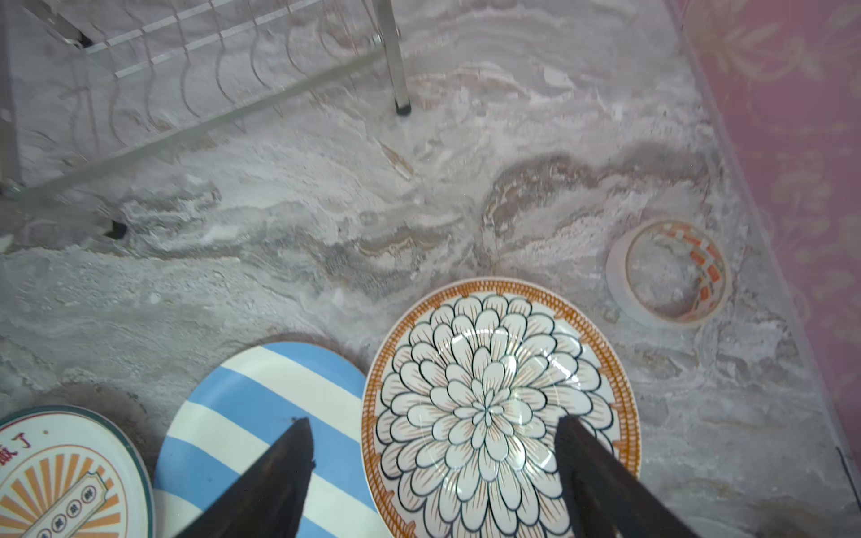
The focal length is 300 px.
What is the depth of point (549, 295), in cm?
24.0
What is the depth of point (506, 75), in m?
0.32
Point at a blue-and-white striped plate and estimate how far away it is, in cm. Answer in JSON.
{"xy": [282, 382], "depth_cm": 26.6}
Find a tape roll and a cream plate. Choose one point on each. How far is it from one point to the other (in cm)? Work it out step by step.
Tape roll: at (668, 232), depth: about 26.8 cm
Cream plate: at (494, 359), depth: about 26.7 cm
Difference across the image: about 18.7 cm
Depth difference = 26.8 - 26.7 = 0.1 cm
Total distance = sqrt(difference across the image^2 + depth difference^2) = sqrt(18.7^2 + 0.1^2) = 18.7 cm
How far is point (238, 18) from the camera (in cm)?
35.1
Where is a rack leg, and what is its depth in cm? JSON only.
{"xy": [390, 41], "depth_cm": 24.2}
